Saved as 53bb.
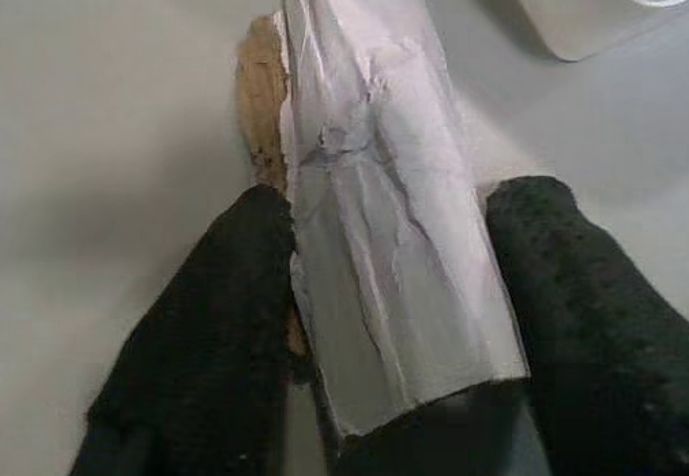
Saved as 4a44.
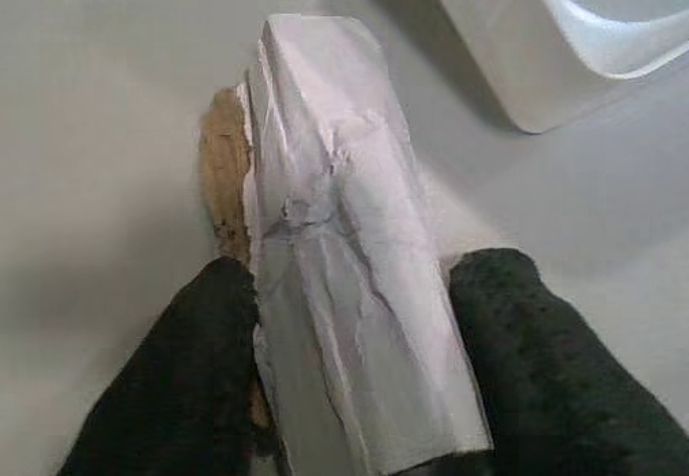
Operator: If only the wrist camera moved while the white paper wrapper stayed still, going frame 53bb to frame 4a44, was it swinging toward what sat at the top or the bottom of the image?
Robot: the top
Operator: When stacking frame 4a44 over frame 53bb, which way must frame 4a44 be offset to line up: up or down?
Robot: up
